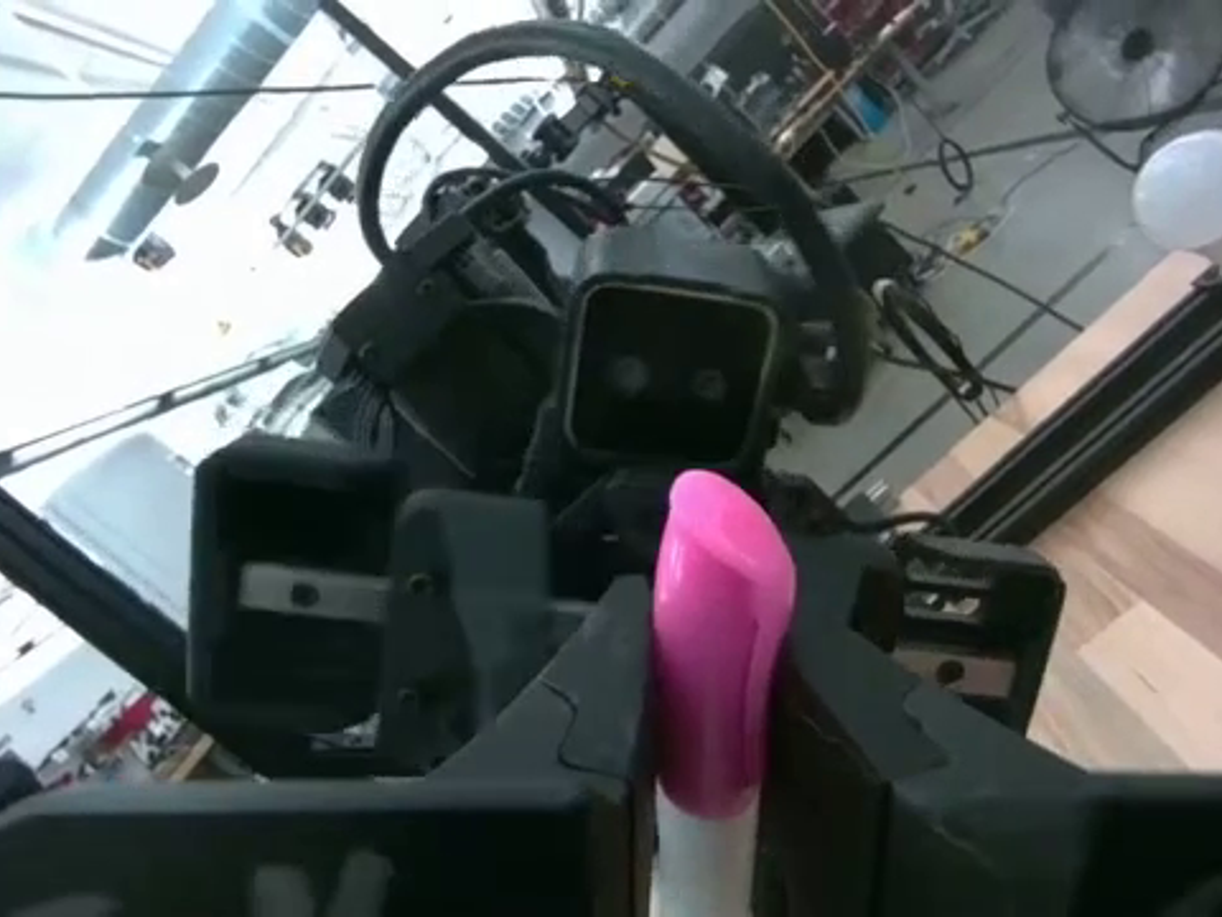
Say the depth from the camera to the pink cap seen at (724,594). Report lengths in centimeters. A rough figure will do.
approximately 8 cm
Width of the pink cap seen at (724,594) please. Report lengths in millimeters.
approximately 12 mm
